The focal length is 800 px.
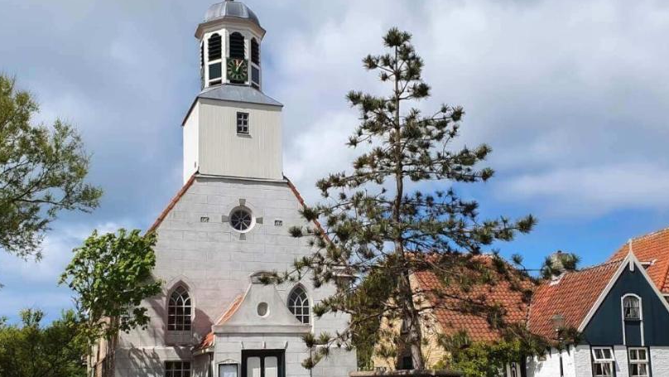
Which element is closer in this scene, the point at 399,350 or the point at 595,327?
the point at 399,350

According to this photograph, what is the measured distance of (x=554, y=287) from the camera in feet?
119

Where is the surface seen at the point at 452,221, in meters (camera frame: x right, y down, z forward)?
(2.15, 0.61, 14.54)

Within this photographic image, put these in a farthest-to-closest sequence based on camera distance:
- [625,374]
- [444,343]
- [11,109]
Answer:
[625,374] → [11,109] → [444,343]

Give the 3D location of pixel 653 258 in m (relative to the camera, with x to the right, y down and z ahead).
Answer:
(15.35, 3.39, 38.31)

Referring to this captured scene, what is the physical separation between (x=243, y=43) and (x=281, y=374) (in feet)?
51.6

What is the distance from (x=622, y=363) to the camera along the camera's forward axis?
3180 cm

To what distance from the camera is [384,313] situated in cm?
1468

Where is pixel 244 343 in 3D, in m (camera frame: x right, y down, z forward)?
(-3.19, 5.49, 27.98)

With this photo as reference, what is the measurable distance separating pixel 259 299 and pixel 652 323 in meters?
16.3

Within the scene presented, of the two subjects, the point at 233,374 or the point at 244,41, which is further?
the point at 244,41

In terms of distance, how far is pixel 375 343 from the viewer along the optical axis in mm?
14647

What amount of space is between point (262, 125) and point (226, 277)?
7.21 m

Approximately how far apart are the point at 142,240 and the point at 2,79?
24.7 feet

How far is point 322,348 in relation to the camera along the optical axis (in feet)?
47.3

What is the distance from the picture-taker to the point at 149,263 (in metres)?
29.7

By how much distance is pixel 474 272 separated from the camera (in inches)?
565

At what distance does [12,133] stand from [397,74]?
1659 cm

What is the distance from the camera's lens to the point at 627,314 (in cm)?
3230

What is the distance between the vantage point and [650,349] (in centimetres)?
3236

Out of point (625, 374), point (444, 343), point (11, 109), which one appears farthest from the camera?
point (625, 374)

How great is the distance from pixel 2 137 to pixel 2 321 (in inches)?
965

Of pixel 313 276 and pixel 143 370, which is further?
pixel 143 370
